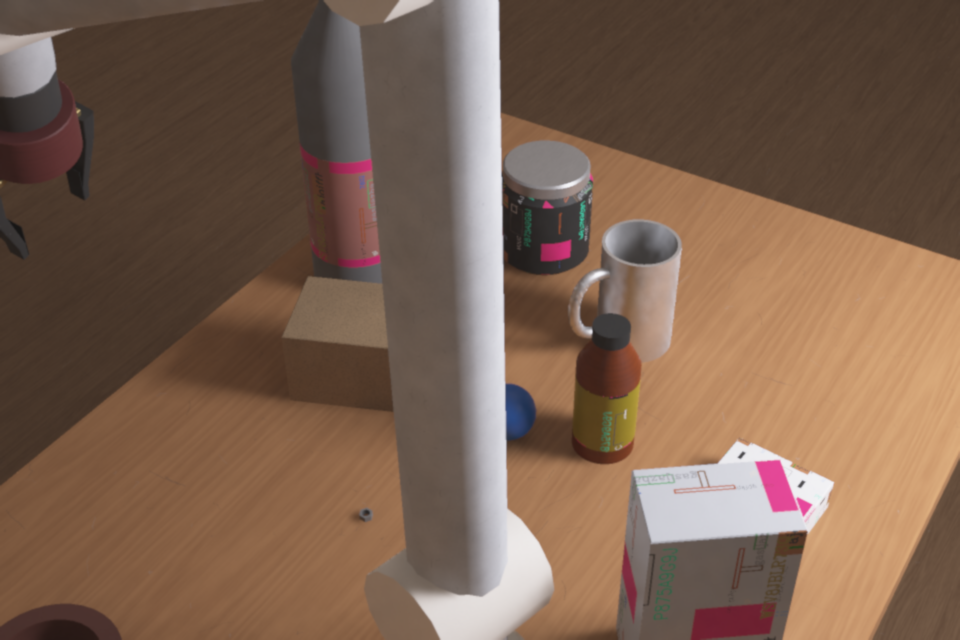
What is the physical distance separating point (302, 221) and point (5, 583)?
162.1 cm

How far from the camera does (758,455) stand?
41.14 inches

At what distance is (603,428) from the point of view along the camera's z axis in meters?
1.05

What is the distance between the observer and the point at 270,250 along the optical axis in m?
2.49

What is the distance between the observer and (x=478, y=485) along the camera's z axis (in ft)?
2.39

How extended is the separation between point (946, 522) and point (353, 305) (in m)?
1.21

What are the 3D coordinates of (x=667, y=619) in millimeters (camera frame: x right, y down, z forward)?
(121, 194, 851)

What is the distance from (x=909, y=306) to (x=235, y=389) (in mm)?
627

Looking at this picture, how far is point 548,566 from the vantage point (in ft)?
2.68

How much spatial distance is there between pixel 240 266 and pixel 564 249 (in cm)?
131.5

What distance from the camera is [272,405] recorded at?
1.13 metres

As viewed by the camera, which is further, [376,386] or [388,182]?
[376,386]

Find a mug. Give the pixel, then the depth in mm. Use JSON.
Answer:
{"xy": [635, 284], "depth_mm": 1117}

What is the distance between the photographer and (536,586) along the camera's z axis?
2.665 feet

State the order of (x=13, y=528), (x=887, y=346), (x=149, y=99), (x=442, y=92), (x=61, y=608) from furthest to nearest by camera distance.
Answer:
1. (x=149, y=99)
2. (x=887, y=346)
3. (x=13, y=528)
4. (x=61, y=608)
5. (x=442, y=92)

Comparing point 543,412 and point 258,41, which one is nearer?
point 543,412

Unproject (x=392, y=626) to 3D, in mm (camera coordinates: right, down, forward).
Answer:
(-54, 191, 818)

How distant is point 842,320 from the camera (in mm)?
1217
